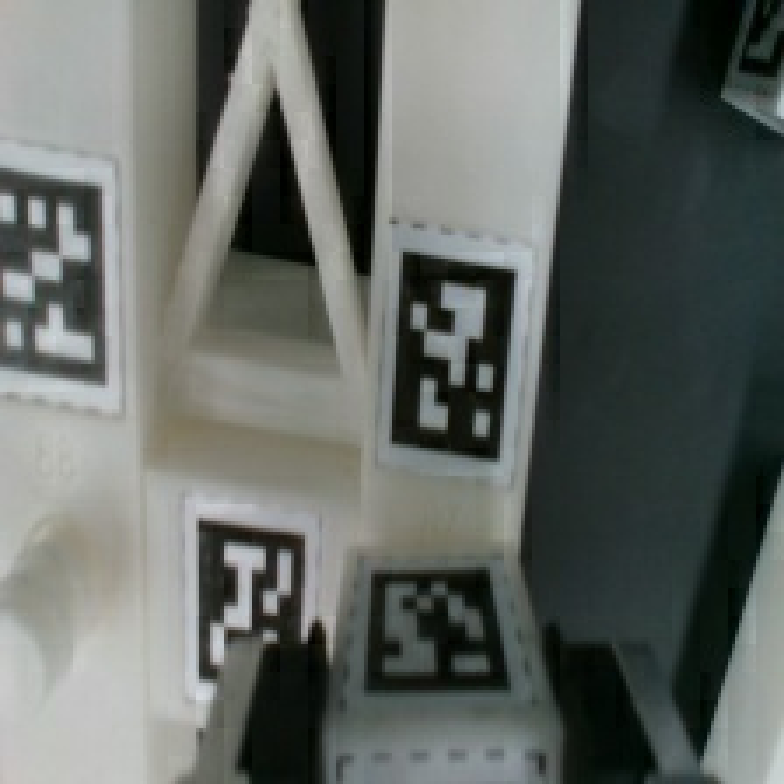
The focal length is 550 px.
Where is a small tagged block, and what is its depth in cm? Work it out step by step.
Position in the image: (250, 568)
Opposite edges: (187, 600), (316, 600)
Size in the image = 316 - 187 = 129 px
Physical size ~ 2.6 cm
Distance from the camera = focal length * physical size / size in the image = 550 * 2.6 / 129 = 11.1 cm
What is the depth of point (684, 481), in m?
0.21
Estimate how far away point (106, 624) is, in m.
0.11
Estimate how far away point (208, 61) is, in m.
0.18
